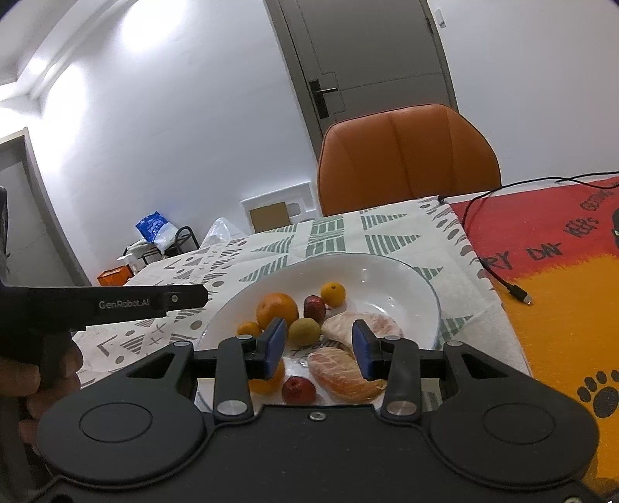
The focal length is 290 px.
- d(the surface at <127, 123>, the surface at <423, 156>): 2.023 meters.
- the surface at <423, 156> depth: 0.693 meters.
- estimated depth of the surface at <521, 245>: 0.290 meters.
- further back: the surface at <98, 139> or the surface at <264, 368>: The surface at <98, 139>.
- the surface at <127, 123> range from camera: 1.604 meters.
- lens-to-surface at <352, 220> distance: 0.478 meters.
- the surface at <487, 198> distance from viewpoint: 0.421 meters.
